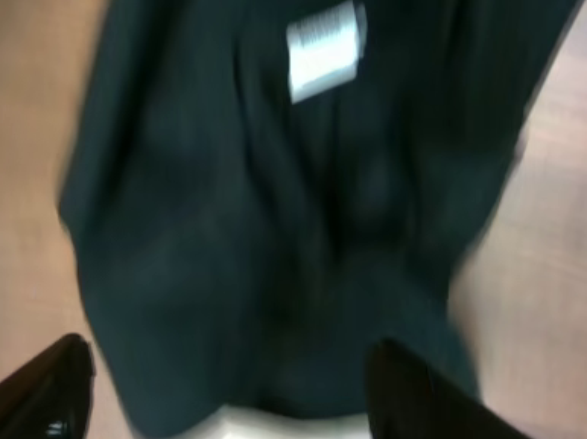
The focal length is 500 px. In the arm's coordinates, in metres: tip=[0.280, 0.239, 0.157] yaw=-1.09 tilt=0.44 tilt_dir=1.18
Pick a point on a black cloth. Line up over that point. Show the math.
Black cloth: at (277, 219)
Spot straight below the gripper: (320, 224)
Offset right in the image ≈ -0.022 m
Offset up in the image ≈ 0.001 m
Image right, in the arm's axes = (cos(yaw), sin(yaw)) = (cos(-1.09), sin(-1.09)) = (0.462, -0.887)
Image up, in the arm's axes = (-sin(yaw), cos(yaw)) = (0.887, 0.462)
Move = offset right × image right + offset up × image up = -0.022 × (0.462, -0.887) + 0.001 × (0.887, 0.462) = (-0.009, 0.020) m
New position = tip + move = (0.280, 0.239) + (-0.009, 0.020) = (0.271, 0.259) m
Distance to move = √((-0.009)² + 0.020²) = 0.022 m
Already lined up (within 0.02 m)? 0.022 ≥ 0.02, so no
